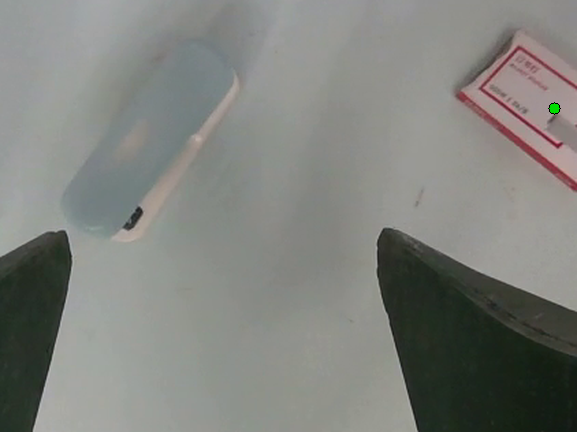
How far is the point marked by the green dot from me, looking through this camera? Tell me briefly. That's 23.4 cm.
